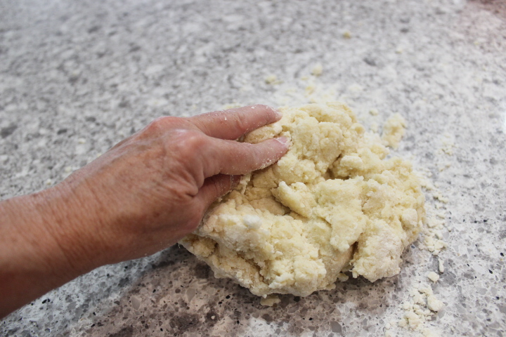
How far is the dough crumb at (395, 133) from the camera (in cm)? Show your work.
Edge pixels: (401, 115), (385, 145)
Real size ~ 2.7 cm
Size in pixels = sqrt((401 - 385)**2 + (145 - 115)**2) = 34 px
Focal length ~ 630 px
Depth = focal length * real size / size in pixels = 630 * 2.7 / 34 = 50.0 cm
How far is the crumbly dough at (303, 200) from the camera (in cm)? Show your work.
Edge pixels: (181, 240), (414, 240)
Real size ~ 15.2 cm
Size in pixels = 414 - 181 = 233 px
Depth = focal length * real size / size in pixels = 630 * 15.2 / 233 = 41.1 cm
